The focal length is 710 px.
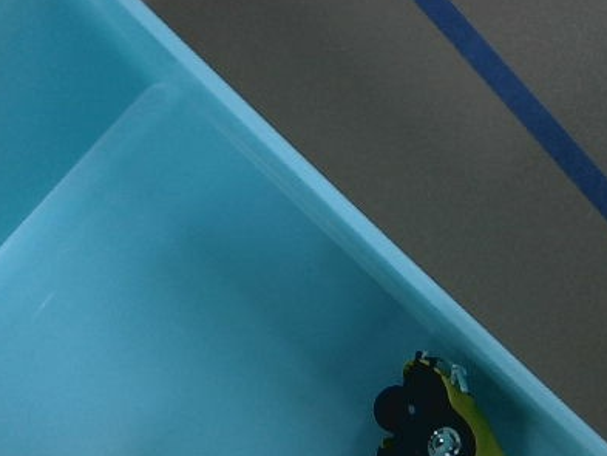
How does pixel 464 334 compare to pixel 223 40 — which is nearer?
pixel 464 334

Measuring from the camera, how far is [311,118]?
282 mm

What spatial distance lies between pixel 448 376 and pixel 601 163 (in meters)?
0.103

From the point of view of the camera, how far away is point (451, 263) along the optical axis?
0.277m

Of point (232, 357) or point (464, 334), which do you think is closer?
point (464, 334)

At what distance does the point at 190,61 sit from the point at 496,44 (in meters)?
0.145

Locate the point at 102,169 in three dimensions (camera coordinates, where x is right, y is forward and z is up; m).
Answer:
(-0.080, 0.281, 0.023)

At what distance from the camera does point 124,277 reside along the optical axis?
0.279 meters

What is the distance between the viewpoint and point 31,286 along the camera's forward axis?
280 mm

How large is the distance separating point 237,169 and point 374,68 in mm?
67

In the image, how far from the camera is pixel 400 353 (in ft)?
0.895

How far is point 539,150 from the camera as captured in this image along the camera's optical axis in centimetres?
27.6

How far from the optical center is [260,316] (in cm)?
27.6

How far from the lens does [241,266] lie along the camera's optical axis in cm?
27.8

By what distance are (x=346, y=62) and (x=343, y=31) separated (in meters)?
0.012

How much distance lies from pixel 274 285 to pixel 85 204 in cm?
8.1

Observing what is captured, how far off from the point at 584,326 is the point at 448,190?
7.2cm

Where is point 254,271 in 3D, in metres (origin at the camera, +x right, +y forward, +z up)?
(-0.019, 0.278, -0.017)

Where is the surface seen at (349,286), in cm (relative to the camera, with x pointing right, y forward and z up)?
(1.8, 27.6, -2.3)

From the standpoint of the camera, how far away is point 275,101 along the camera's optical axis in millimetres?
284
